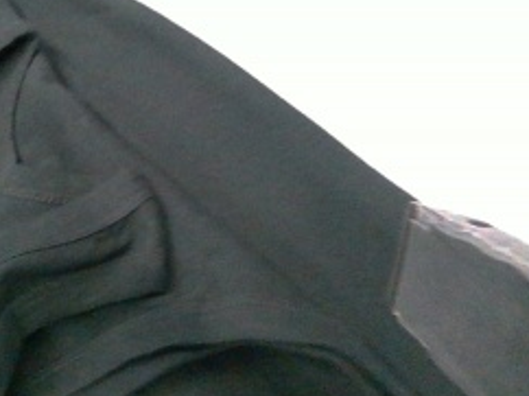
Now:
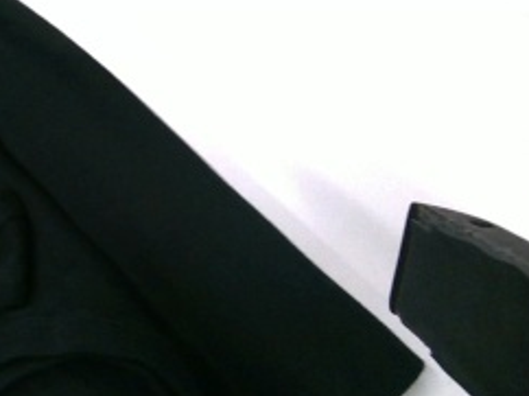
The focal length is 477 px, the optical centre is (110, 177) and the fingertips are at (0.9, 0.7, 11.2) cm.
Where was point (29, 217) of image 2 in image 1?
[160, 200]
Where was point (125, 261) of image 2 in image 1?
[270, 244]
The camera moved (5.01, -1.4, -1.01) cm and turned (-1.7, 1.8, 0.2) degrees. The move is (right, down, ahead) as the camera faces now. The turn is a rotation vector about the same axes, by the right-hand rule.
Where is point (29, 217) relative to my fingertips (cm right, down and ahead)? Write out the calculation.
Same point in image 1: (160, 200)
Lens distortion: small
Without the rotation = (160, 200) rotated by (1.7, -1.8, -0.2) degrees = (145, 186)
Disparity in x = 145 - 29 = 116 px
Pixels from centre = 145 - 110 = 35 px
Depth = (focal length × move right - pixels from centre × move ahead) / disparity = (477 × 5.01 - 35 × (-1.01)) / 116 = (2389.77 - (-35.35)) / 116 = 2425.12 / 116 = 20.9 cm
Right of the camera = (x - centre x) × depth / focal length = (29 - 110) × 20.9 / 477 = -3.5 cm
Down from the camera = (y - centre y) × depth / focal length = (217 - 177) × 20.9 / 477 = 1.8 cm
From the fingertips = (right, down, depth) - fingertips = (-3.5, 1.8, 20.9) - (0.9, 0.7, 11.2) = (-4.4, 1.1, 9.7) cm
Is that point where the fingertips would close? no
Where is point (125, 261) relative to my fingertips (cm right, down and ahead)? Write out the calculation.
Same point in image 1: (270, 244)
Lens distortion: small
Without the rotation = (270, 244) rotated by (1.7, -1.8, -0.2) degrees = (253, 229)
Disparity in x = 253 - 125 = 128 px
Pixels from centre = 253 - 110 = 143 px
Depth = (focal length × move right - pixels from centre × move ahead) / disparity = (477 × 5.01 - 143 × (-1.01)) / 128 = (2389.77 - (-144.43)) / 128 = 2534.2 / 128 = 19.8 cm
Right of the camera = (x - centre x) × depth / focal length = (125 - 110) × 19.8 / 477 = 0.6 cm
Down from the camera = (y - centre y) × depth / focal length = (261 - 177) × 19.8 / 477 = 3.5 cm
From the fingertips = (right, down, depth) - fingertips = (0.6, 3.5, 19.8) - (0.9, 0.7, 11.2) = (-0.3, 2.8, 8.6) cm
Is that point where the fingertips would close? no
